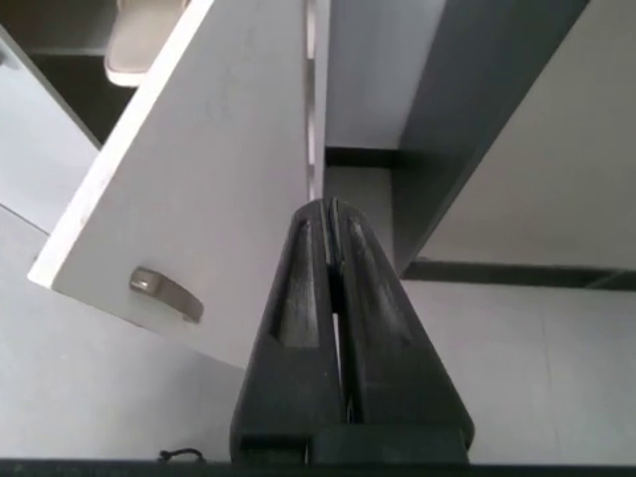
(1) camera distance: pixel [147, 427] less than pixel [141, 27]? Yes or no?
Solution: No
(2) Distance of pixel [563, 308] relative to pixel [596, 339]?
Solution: I get 97 millimetres.
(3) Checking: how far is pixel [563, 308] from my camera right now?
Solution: Its depth is about 1023 millimetres.
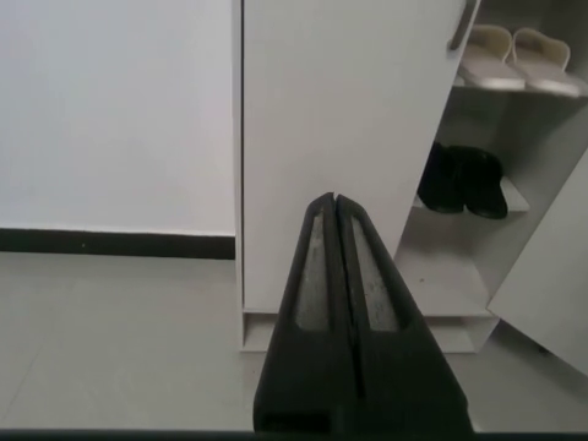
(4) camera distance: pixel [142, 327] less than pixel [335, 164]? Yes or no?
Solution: No
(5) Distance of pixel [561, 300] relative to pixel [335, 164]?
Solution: I get 478 millimetres.
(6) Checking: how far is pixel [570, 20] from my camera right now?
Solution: Its depth is about 619 millimetres.
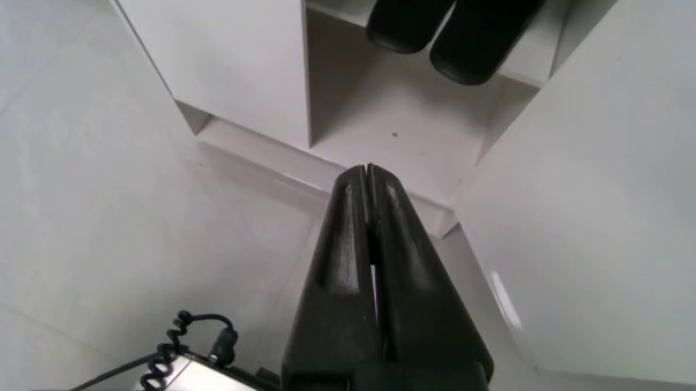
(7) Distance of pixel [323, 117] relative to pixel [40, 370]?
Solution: I get 682 millimetres.
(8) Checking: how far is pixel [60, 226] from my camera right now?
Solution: Its depth is about 740 millimetres.
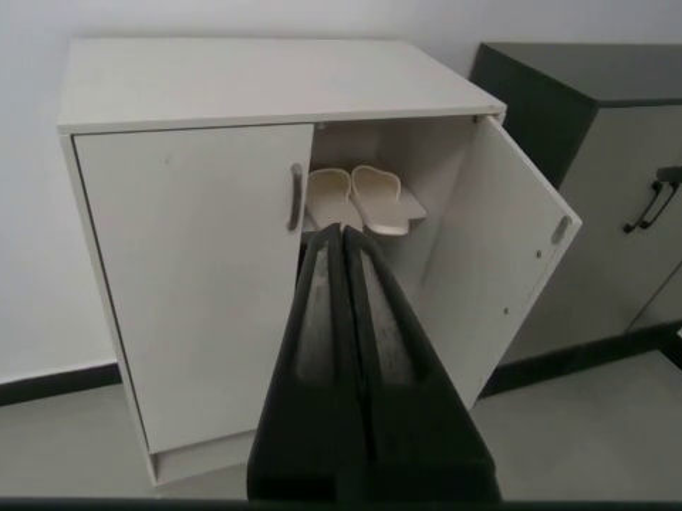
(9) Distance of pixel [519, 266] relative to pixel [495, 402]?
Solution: I get 802 millimetres.
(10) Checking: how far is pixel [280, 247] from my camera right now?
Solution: Its depth is about 603 millimetres.
